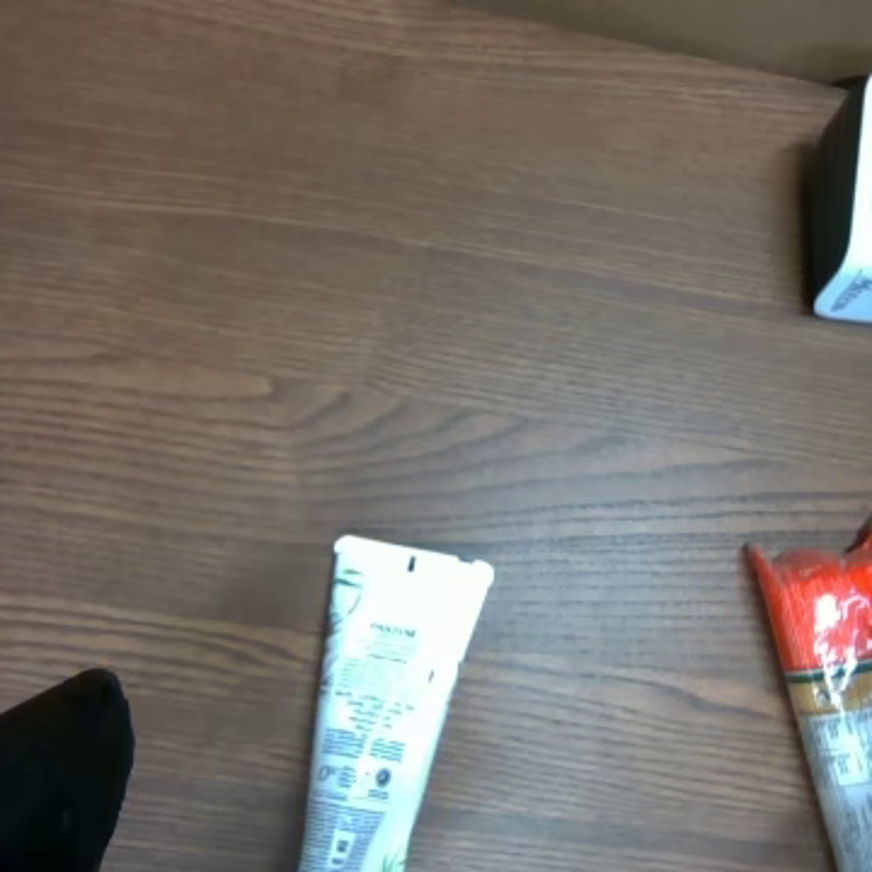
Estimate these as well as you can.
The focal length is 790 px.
What's the approach distance from the fingertips to the cream tube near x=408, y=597? -> 22.8 cm
If I wanted my jaws lined up with the cream tube, how far would I slide sideways? -> 5.9 cm to the left
